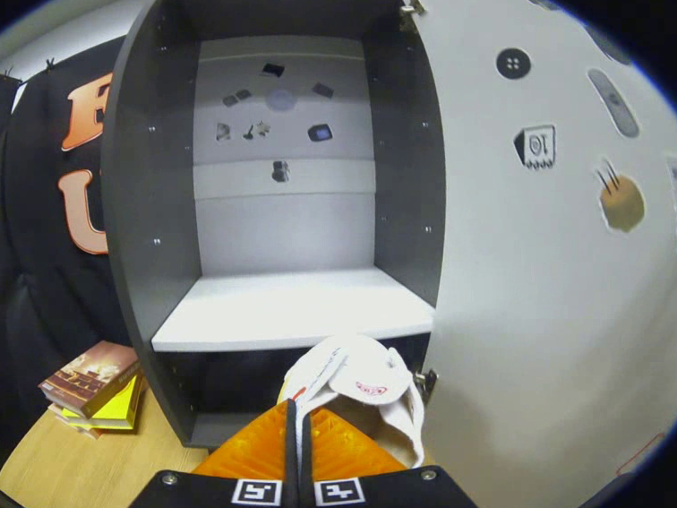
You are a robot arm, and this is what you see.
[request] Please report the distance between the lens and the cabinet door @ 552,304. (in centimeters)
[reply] 17.1 centimeters.
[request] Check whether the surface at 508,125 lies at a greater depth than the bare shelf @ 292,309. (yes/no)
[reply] No.
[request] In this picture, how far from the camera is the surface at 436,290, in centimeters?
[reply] 34.8 centimeters.
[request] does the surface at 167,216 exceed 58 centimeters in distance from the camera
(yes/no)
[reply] No.
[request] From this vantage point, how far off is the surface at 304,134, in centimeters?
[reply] 51.2 centimeters.
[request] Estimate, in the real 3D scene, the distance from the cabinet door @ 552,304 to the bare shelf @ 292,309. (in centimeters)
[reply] 28.4 centimeters.
